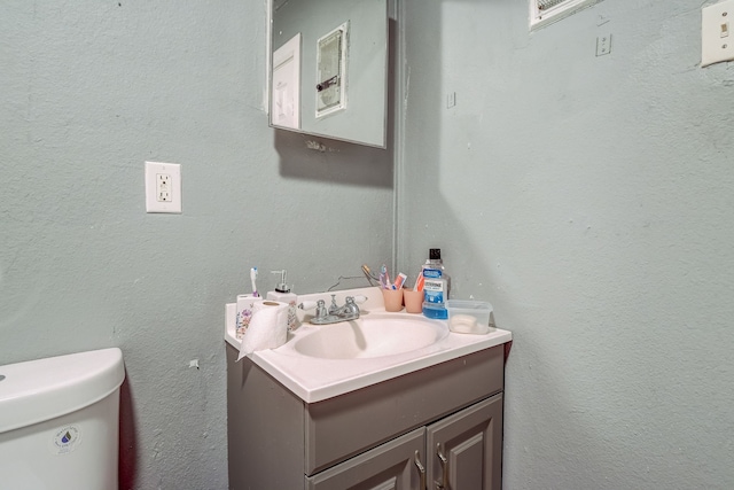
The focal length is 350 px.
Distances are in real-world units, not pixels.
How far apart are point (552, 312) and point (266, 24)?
3.38ft

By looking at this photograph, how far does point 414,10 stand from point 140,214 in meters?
1.05

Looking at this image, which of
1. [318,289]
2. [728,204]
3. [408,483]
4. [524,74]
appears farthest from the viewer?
[318,289]

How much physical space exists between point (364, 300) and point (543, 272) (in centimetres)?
50

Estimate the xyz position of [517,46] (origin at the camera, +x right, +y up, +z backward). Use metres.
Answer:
(0.38, 0.50, -0.88)

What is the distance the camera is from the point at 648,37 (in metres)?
0.67

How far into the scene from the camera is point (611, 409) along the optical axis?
729mm

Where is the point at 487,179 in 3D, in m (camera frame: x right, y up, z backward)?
(0.33, 0.18, -0.95)

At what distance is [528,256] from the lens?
2.83ft

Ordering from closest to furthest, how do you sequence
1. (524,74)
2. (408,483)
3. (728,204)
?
(728,204)
(408,483)
(524,74)

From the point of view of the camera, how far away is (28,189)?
0.67 metres

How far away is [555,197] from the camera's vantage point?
81 centimetres

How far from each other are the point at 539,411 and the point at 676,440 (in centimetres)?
25

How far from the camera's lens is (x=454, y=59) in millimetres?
1029

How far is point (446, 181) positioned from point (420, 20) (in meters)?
0.55

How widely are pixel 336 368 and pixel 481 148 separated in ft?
2.29

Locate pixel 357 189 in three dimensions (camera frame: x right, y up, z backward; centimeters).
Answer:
(-3, 18, -113)

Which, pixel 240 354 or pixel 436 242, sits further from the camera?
pixel 436 242

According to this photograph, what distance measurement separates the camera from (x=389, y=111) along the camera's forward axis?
1211 millimetres

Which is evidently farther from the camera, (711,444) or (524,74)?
(524,74)

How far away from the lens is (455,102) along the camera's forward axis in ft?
3.37

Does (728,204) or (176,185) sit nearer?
(728,204)

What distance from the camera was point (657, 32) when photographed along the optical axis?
2.16 feet
